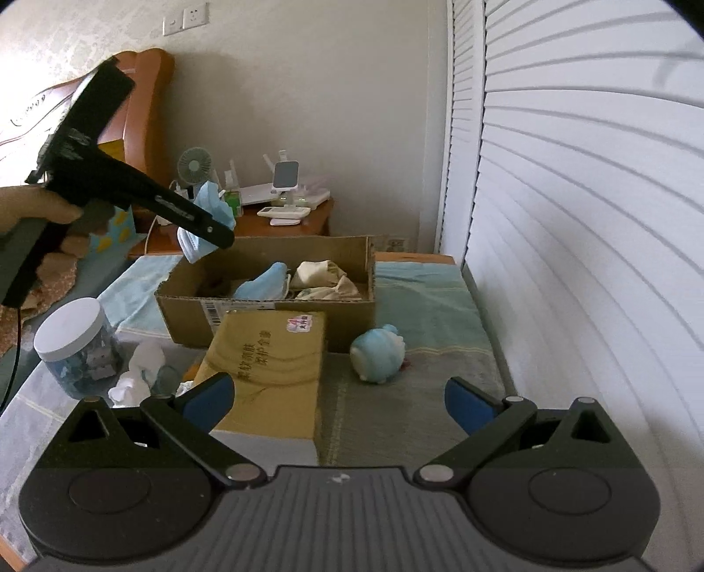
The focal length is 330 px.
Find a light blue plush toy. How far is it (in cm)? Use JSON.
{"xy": [377, 354], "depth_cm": 27.3}
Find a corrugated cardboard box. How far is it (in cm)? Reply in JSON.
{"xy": [194, 304], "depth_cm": 30.0}
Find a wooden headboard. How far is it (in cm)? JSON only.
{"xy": [133, 137], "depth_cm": 74.5}
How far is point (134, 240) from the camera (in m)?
0.826
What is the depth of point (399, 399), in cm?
27.0
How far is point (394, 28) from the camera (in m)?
0.682
